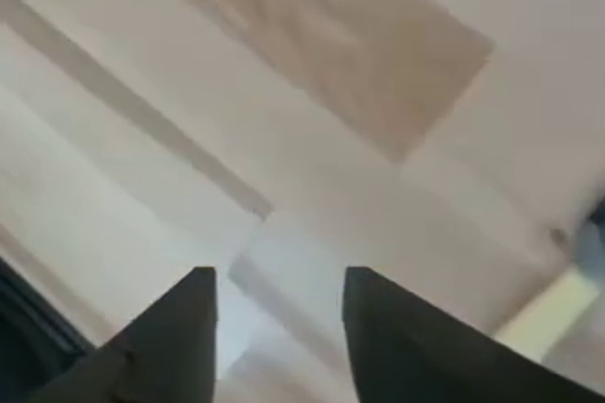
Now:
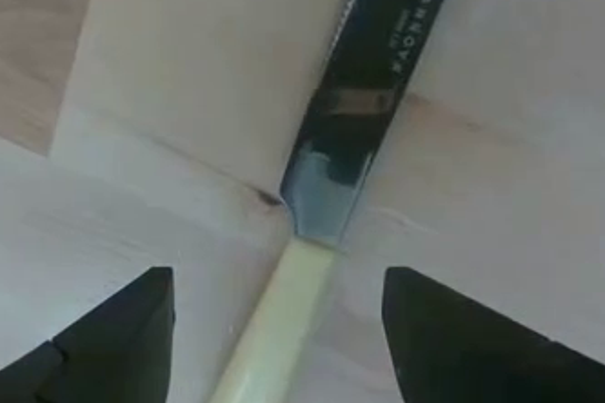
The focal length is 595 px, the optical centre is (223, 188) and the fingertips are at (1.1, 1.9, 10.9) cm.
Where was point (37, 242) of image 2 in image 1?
[366, 221]
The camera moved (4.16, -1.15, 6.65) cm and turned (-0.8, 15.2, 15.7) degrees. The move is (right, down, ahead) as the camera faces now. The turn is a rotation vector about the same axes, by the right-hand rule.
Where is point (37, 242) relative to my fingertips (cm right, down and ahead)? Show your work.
In image 1: (366, 221)
Lens distortion: small
Corrected for the turn = (366, 221) rotated by (0.8, -15.2, -15.7) degrees = (210, 194)
Parallax in x = 210 - 37 = 173 px
Pixels from centre = 210 - 223 = -13 px
Depth = (focal length * move right - pixels from centre * move ahead) / parallax = (595 * 4.16 - (-13) * 6.65) / 173 = (2475.2 - (-86.45)) / 173 = 2561.65 / 173 = 14.8 cm
Right of the camera = (x - centre x) * depth / focal length = (37 - 223) * 14.8 / 595 = -4.6 cm
Down from the camera = (y - centre y) * depth / focal length = (242 - 188) * 14.8 / 595 = 1.3 cm
From the fingertips = (right, down, depth) - fingertips = (-4.6, 1.3, 14.8) - (1.1, 1.9, 10.9) = (-5.7, -0.6, 3.9) cm
Between the fingers? no
